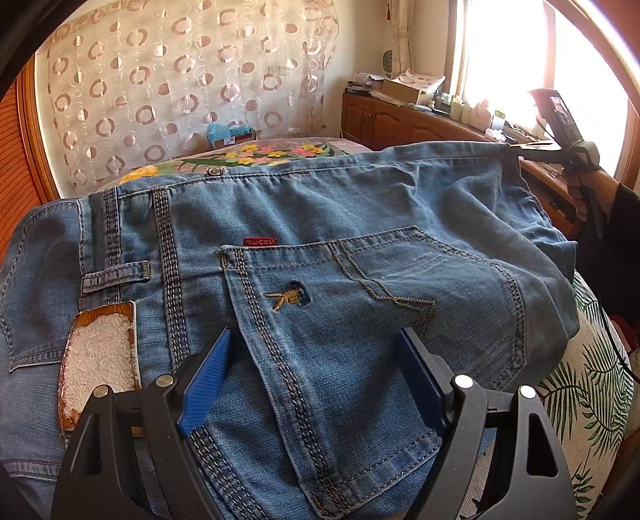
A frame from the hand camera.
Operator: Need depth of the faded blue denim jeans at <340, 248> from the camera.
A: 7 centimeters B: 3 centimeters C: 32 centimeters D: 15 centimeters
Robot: D
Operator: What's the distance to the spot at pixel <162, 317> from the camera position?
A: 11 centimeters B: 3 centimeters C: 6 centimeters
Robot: A
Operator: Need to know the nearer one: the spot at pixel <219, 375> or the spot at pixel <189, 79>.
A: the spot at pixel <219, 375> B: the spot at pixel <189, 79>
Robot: A
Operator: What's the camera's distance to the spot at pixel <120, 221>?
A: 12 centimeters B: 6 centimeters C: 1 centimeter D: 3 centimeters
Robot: A
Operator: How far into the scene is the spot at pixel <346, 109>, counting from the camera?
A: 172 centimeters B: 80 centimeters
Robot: A
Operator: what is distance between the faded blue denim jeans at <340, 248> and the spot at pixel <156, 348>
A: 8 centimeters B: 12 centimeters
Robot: B
